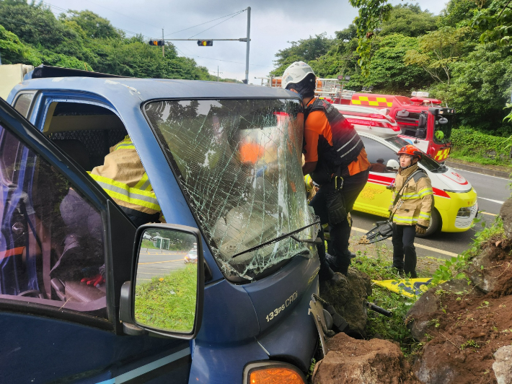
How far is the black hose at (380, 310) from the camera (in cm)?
285.3
